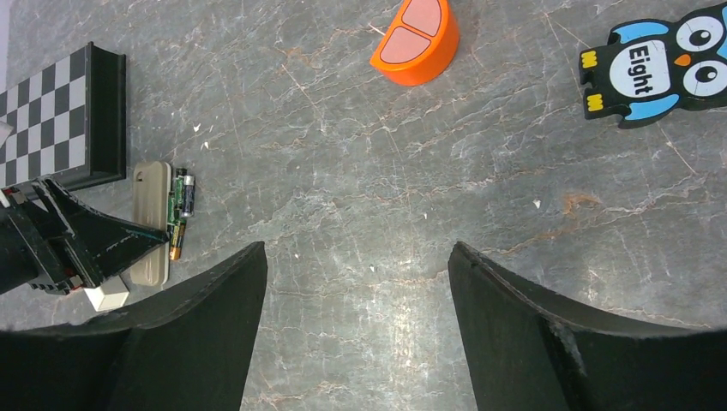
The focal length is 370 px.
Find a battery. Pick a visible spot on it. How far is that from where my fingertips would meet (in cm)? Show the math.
Where the fingertips would meet: pixel (357, 248), depth: about 15.0 cm
Battery: pixel (188, 196), depth: about 38.1 cm
Forward = object depth - fingertip depth = 38.1 - 15.0 = 23.1 cm
Right of the fingertips: about -17.7 cm
Down from the fingertips: about -2.7 cm
Straight-line distance = sqrt(forward^2 + right^2 + down^2) = sqrt(23.1^2 + (-17.7)^2 + (-2.7)^2) = 29.2 cm
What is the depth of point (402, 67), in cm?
24.4
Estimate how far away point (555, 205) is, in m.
0.22
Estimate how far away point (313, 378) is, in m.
0.30
